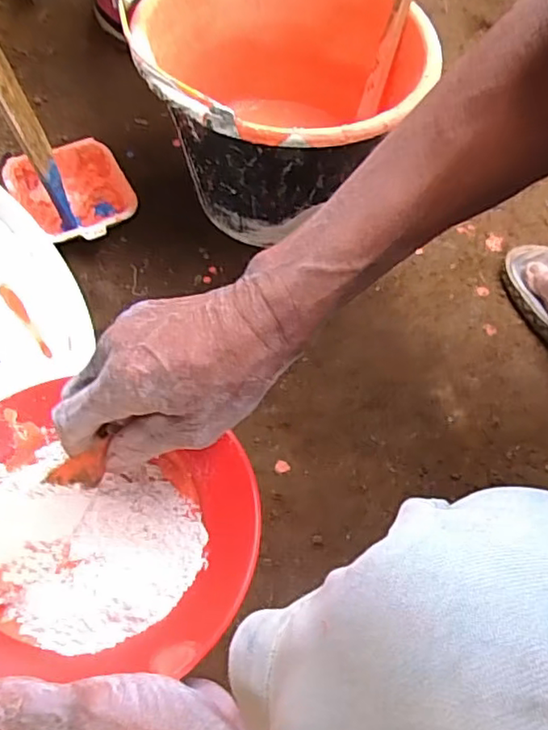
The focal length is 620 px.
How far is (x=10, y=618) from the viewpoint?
1.110 ft

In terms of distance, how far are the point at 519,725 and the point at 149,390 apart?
0.706ft

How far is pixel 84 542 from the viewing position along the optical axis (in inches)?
14.19

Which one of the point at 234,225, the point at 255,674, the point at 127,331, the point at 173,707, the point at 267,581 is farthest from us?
the point at 234,225

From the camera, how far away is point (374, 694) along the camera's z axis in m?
0.141

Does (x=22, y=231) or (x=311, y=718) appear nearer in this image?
(x=311, y=718)

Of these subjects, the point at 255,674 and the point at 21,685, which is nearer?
the point at 255,674

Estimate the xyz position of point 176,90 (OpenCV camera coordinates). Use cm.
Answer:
(-8.4, -23.7, 54.5)

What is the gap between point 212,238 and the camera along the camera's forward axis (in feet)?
2.370

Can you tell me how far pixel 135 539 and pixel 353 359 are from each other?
347 millimetres

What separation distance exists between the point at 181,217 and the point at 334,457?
0.339 metres

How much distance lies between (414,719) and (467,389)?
1.747ft

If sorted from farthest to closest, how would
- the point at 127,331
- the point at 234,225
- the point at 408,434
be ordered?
the point at 234,225 → the point at 408,434 → the point at 127,331

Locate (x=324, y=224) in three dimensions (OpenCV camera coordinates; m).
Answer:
(0.025, -0.069, 0.307)

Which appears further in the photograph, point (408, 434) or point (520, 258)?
point (520, 258)

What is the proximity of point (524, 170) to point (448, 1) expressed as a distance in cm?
91.0

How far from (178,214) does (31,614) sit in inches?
19.67

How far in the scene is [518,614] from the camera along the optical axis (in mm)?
136

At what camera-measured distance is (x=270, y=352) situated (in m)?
0.307

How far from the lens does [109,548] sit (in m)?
0.361

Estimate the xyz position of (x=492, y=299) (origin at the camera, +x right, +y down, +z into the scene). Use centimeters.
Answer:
(24.9, -7.4, 69.9)

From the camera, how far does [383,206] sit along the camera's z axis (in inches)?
11.61

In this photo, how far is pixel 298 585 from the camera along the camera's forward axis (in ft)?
1.686
